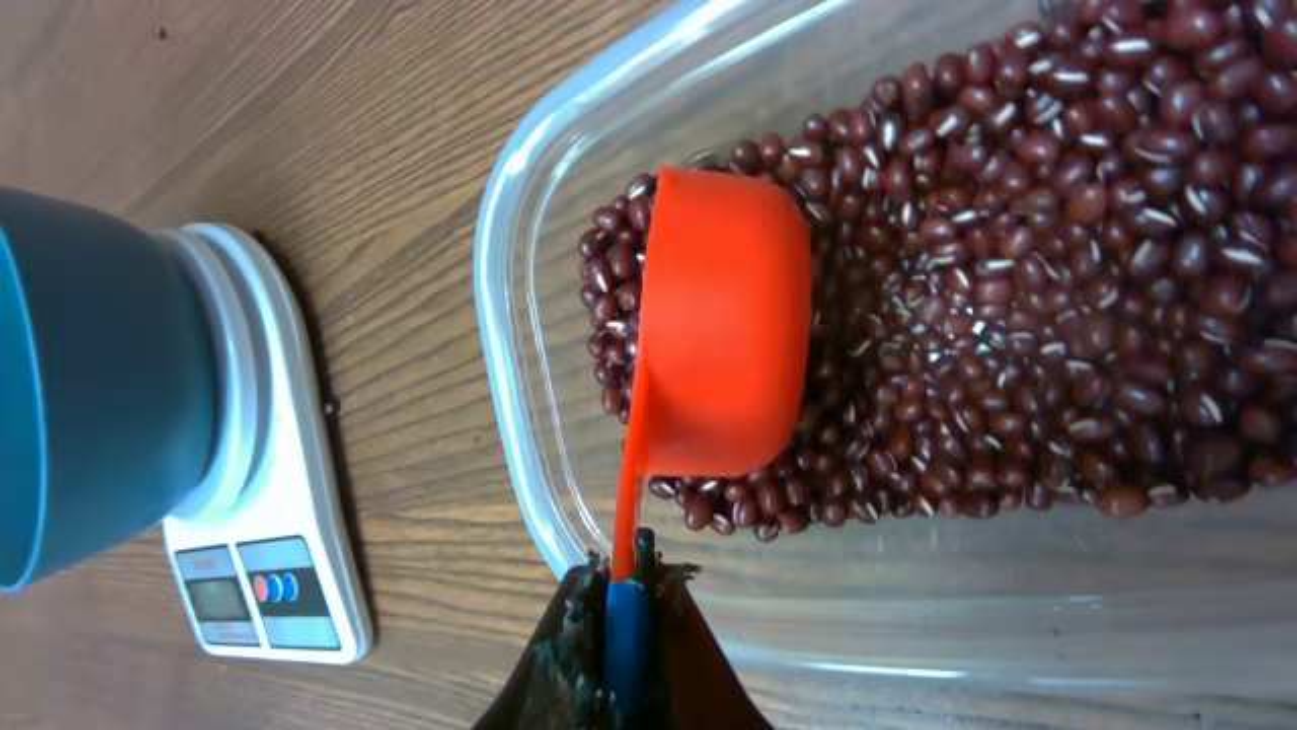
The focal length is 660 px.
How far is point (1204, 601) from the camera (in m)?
0.14
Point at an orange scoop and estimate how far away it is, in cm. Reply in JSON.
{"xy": [726, 264], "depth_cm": 11.2}
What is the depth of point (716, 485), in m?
0.16
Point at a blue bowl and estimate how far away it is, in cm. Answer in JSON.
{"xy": [106, 345], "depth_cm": 23.7}
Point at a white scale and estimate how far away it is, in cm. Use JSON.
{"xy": [258, 548], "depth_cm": 31.3}
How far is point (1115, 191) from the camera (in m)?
0.11
